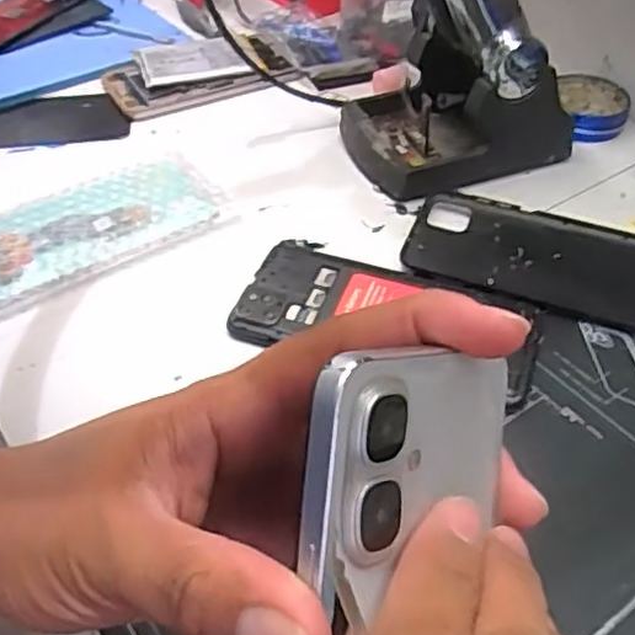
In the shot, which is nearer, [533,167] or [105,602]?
[105,602]

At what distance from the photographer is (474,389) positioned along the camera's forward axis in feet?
0.685

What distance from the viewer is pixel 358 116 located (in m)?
0.522

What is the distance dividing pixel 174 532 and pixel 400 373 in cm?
6.5

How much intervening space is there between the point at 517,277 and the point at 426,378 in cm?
27.1

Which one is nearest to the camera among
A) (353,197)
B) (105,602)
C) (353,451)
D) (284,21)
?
(353,451)

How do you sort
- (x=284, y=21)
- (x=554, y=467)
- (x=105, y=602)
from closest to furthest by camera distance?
(x=105, y=602) → (x=554, y=467) → (x=284, y=21)

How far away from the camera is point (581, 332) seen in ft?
1.352

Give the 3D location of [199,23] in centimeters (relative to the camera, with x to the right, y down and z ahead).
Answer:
(-10.5, -26.2, 67.0)

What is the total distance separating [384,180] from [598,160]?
0.549ft

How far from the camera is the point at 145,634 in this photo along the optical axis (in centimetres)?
28.8

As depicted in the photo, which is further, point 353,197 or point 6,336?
point 353,197

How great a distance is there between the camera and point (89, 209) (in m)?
0.463

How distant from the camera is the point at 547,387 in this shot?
15.17 inches

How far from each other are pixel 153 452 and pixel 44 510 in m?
0.031

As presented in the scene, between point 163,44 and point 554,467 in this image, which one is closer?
point 554,467

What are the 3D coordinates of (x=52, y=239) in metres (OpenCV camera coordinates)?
(-0.155, -0.046, 0.442)

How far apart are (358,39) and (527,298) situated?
32.2 centimetres

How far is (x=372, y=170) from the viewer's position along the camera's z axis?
49.5 cm

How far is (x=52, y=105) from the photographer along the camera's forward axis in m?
0.578

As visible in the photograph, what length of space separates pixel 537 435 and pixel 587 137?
0.282 meters

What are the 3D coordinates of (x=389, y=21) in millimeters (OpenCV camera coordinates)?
(62, -257, 654)

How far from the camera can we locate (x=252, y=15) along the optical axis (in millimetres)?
675
